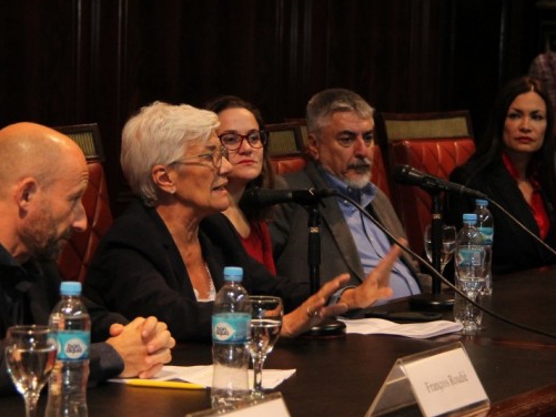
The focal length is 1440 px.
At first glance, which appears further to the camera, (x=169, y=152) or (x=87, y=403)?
(x=169, y=152)

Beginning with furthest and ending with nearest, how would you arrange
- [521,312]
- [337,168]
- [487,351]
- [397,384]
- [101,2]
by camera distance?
[101,2] > [337,168] > [521,312] > [487,351] > [397,384]

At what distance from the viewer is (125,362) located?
2.58 m

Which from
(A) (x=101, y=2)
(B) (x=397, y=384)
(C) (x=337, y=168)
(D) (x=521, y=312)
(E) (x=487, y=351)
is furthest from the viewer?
(A) (x=101, y=2)

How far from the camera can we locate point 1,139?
108 inches

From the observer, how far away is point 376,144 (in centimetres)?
551

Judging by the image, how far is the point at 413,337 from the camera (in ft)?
10.3

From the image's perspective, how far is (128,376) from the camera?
2.59m

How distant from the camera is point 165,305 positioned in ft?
10.2

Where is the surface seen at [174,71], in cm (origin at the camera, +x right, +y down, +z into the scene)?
(-46, -62, 647)

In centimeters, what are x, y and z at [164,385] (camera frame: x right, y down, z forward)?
(-20, 31, 253)

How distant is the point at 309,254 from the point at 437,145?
2.40 meters

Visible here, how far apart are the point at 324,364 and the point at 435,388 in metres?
0.47

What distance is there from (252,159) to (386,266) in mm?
1036

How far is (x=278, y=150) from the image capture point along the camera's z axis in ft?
15.3

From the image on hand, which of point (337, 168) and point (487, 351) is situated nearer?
point (487, 351)

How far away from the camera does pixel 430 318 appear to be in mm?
3371

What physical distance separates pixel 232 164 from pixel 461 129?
7.01 ft

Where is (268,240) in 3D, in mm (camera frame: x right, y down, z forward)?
(-28, 89, 4059)

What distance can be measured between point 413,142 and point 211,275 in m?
2.07

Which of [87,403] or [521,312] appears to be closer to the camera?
[87,403]

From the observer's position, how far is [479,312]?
11.0 ft

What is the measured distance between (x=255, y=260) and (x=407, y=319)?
497mm
